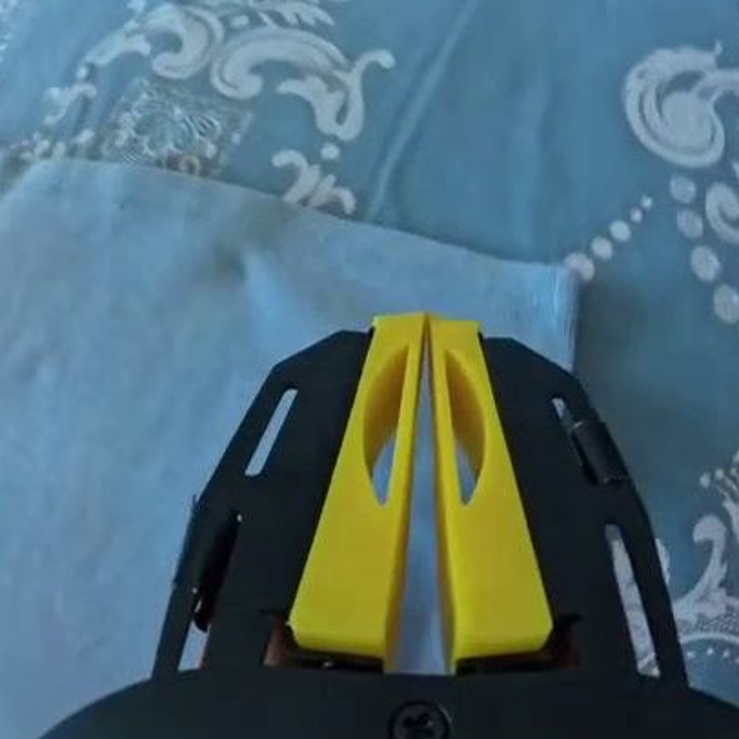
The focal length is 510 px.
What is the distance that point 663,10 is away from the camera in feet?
1.028

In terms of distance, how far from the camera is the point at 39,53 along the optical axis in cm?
41.0

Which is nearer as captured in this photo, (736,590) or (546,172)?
(736,590)

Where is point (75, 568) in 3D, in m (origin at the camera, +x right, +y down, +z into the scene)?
(-0.177, 0.119, 0.267)

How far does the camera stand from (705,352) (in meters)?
0.255

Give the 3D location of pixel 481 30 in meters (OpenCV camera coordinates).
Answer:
(0.081, -0.259, 0.331)

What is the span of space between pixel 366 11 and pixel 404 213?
0.198 metres

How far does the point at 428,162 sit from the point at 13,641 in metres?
0.424

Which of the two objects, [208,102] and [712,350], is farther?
[208,102]

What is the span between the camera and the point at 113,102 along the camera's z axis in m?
0.369

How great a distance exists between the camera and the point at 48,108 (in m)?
0.383

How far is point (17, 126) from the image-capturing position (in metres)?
0.386

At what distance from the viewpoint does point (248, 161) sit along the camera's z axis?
334mm

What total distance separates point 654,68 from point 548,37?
85 mm

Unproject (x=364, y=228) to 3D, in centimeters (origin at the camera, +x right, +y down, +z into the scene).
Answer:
(-0.4, -8.4, 29.9)

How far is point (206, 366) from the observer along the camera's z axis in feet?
0.937

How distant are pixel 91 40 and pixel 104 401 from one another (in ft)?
1.213

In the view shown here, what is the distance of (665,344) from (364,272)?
0.589ft

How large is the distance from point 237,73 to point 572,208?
10.85 inches

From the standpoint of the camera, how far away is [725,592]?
22.0 centimetres

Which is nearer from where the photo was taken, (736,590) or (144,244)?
(736,590)
